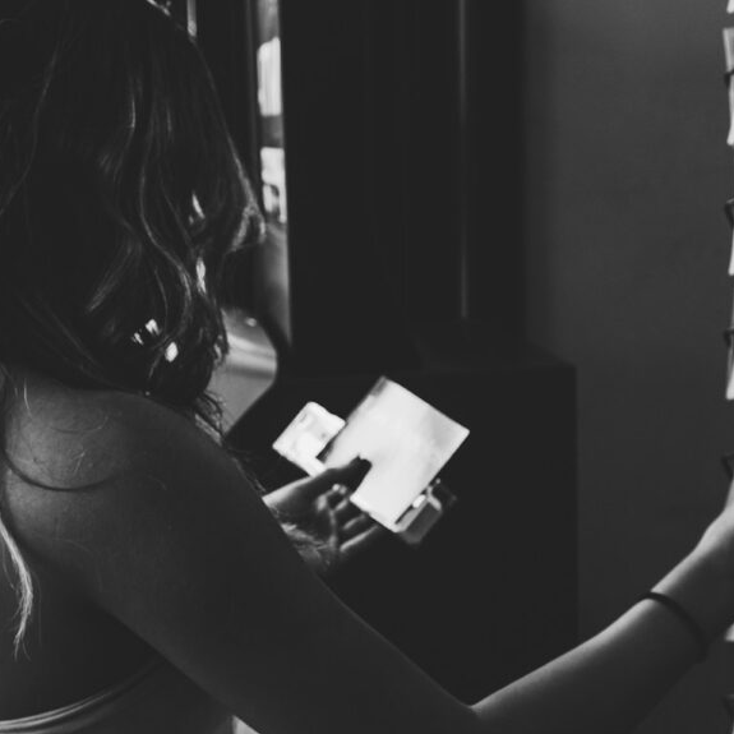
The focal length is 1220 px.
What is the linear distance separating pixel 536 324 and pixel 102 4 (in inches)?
51.5

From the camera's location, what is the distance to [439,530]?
5.37ft

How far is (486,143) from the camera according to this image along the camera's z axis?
202 cm

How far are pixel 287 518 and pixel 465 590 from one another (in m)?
0.51

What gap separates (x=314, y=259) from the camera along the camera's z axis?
5.27ft

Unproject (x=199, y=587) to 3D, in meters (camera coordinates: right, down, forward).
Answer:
(-0.10, 0.13, 0.73)

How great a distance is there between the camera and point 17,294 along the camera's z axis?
817 mm

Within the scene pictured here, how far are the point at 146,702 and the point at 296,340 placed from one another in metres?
0.83

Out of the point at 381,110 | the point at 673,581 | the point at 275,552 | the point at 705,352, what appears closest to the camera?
the point at 275,552

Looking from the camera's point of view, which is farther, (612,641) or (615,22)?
(615,22)

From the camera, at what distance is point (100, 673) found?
0.80 m

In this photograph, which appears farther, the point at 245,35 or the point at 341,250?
the point at 245,35

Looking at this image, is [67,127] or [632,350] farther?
[632,350]

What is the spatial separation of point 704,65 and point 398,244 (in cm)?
67

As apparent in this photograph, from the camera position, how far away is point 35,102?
0.79 meters

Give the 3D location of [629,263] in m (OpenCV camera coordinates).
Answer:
(0.38, -0.15, 1.74)

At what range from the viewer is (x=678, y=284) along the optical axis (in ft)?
5.40

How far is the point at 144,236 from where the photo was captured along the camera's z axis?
828 millimetres

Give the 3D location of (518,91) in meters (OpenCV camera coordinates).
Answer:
(0.25, -0.45, 2.00)

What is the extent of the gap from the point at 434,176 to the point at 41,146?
4.35 feet

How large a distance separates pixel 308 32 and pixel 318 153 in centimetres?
15

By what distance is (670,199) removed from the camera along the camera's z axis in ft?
5.37

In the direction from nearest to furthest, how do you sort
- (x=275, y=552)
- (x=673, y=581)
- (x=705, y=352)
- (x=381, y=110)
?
(x=275, y=552) → (x=673, y=581) → (x=705, y=352) → (x=381, y=110)
